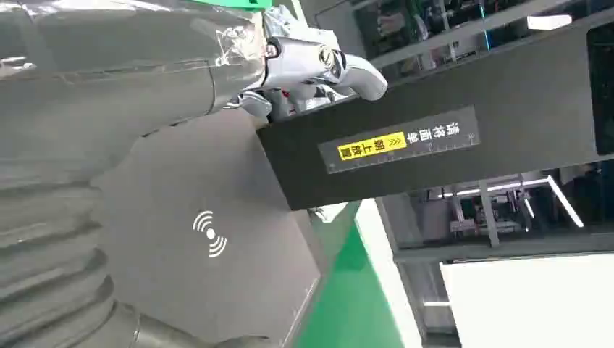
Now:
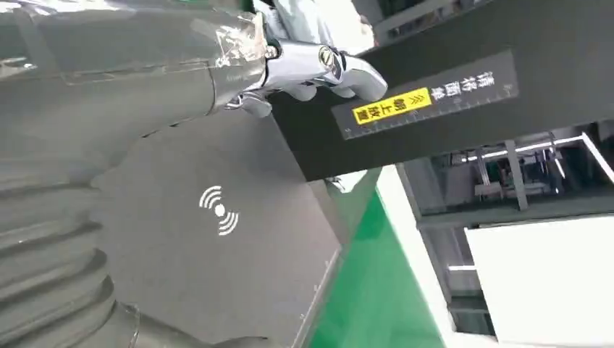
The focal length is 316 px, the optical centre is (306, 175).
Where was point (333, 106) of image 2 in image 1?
[320, 143]
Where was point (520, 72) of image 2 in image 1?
[482, 124]
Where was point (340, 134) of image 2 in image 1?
[325, 168]
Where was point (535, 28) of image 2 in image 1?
[492, 90]
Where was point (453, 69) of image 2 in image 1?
[425, 118]
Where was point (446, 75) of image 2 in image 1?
[419, 122]
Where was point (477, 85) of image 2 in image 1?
[445, 133]
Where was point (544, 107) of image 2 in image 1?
[502, 155]
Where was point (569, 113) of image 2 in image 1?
[522, 162]
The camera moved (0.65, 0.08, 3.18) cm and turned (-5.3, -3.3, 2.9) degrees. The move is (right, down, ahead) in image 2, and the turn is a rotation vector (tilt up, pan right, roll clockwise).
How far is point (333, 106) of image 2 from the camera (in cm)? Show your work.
Match in image 1: (320, 143)
Lens distortion: small
Corrected for the turn = (320, 143) rotated by (5.3, 3.3, -2.9) degrees = (336, 112)
Shift in y = 112 - 106 = 6 px, too small to triangulate
Estimated depth ≈ 39.9 cm
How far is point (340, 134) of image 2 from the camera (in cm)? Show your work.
Match in image 1: (325, 168)
Lens distortion: small
Corrected for the turn = (325, 168) rotated by (5.3, 3.3, -2.9) degrees = (342, 137)
Shift in y = 137 - 134 = 3 px, too small to triangulate
Estimated depth ≈ 41.5 cm
